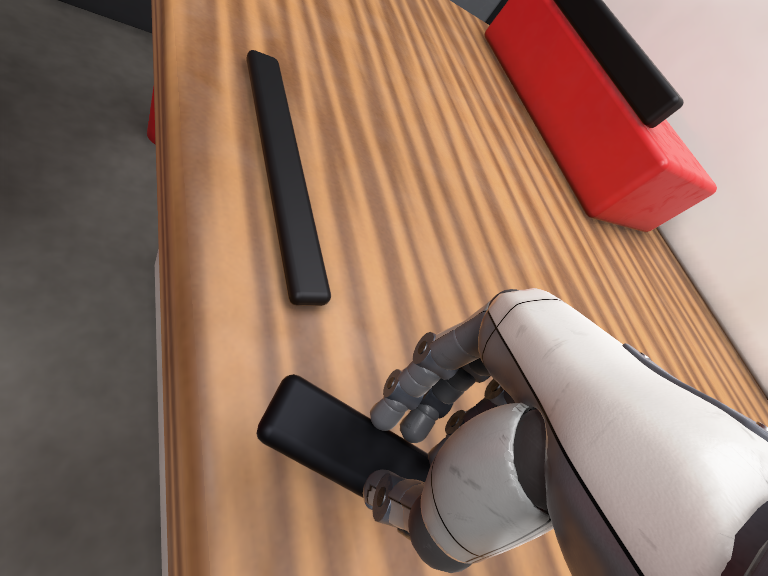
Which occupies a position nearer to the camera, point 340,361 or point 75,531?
point 340,361

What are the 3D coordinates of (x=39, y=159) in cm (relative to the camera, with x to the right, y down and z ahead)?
(-101.1, -37.7, 118.0)

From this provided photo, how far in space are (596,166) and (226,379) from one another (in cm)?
63.1

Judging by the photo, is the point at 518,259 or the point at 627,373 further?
the point at 518,259

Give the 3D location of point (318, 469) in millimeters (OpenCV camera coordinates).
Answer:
(-28, 78, 172)

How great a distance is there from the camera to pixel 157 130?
1.175 feet

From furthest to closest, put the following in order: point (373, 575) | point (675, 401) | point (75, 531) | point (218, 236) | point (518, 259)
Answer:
point (75, 531), point (518, 259), point (218, 236), point (373, 575), point (675, 401)

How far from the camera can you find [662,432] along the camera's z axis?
0.222ft

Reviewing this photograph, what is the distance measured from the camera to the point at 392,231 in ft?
1.205

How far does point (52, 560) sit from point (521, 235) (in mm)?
1082

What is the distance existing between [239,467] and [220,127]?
9.87 inches

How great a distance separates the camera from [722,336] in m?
0.716

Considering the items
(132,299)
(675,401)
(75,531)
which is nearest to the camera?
(675,401)

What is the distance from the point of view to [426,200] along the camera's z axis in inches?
16.62

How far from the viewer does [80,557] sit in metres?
0.830

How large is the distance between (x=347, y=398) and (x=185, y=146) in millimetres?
214

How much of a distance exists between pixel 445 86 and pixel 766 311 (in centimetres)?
65.4

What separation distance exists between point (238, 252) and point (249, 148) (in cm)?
10.3

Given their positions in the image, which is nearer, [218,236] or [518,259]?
[218,236]

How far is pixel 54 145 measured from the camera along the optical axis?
48.20 inches

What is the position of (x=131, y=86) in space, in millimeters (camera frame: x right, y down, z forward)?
(-935, -746, 1488)

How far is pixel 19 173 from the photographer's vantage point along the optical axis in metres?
1.132

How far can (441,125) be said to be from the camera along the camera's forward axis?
52.8 centimetres
